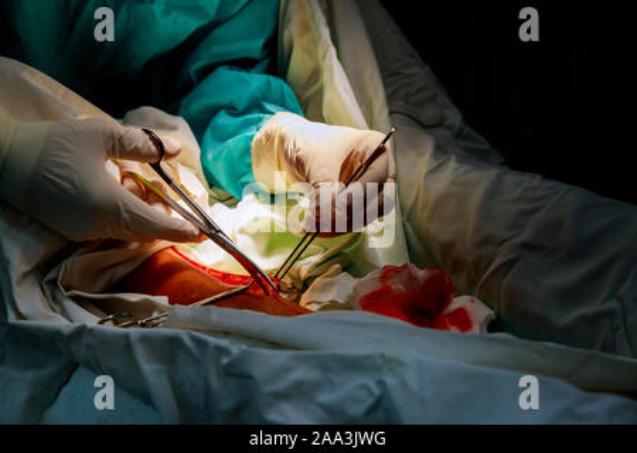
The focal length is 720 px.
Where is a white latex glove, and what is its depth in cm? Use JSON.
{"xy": [324, 170], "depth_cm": 63.5}
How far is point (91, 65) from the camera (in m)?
0.740
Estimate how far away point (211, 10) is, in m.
0.749
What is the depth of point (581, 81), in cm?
71.4
